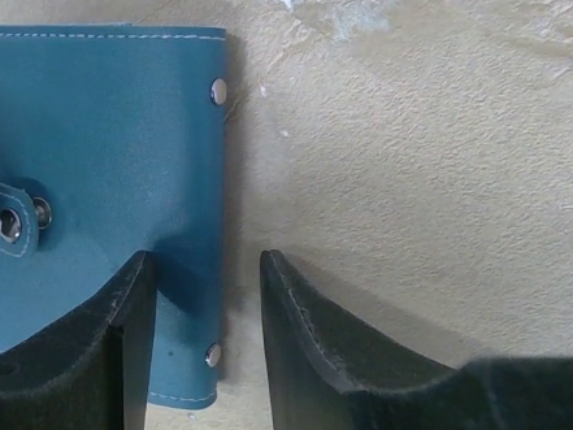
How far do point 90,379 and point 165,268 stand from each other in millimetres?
81

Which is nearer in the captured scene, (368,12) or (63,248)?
(368,12)

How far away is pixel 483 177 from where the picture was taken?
5.23 inches

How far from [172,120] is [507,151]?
77mm

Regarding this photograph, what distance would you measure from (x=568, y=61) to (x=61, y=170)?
12.5cm

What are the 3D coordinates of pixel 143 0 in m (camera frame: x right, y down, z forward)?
(-0.039, -0.058, 0.146)

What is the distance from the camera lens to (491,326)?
14.1cm

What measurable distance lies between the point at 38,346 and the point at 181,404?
9.0cm

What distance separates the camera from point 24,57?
0.472 ft

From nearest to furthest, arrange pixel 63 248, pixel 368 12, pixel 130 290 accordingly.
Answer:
1. pixel 130 290
2. pixel 368 12
3. pixel 63 248

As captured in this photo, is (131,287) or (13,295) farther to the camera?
(13,295)

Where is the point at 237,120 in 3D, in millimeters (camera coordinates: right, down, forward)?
(-13, -25, 147)

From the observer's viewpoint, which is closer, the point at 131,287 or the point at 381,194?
the point at 131,287

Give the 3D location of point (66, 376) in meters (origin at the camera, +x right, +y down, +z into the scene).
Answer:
(-0.027, 0.020, 0.067)

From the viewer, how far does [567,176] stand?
0.419 ft

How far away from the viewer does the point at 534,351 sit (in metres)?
0.139

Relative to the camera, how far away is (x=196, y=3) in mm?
142

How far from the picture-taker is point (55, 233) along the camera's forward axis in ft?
0.517

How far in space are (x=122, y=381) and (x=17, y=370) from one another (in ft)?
0.066

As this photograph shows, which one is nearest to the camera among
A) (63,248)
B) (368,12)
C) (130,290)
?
(130,290)

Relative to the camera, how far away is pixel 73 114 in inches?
5.73

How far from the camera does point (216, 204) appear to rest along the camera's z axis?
0.144 meters
